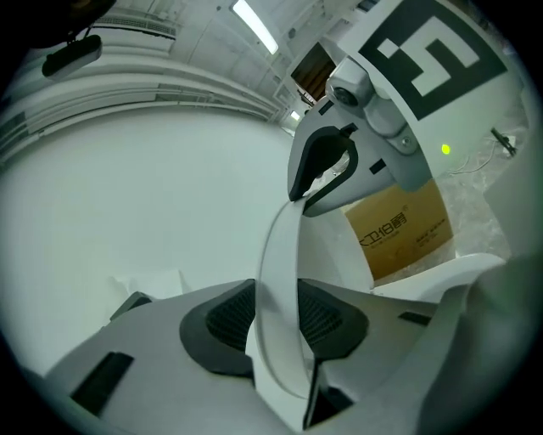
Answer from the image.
The scene depth at pixel [271, 141] is 191.9 centimeters.
Taking depth into account, pixel [237, 211] and pixel [263, 168] are 64.1 centimeters apart.
For pixel [263, 168] versus pixel [369, 261], closer to the camera is pixel [369, 261].
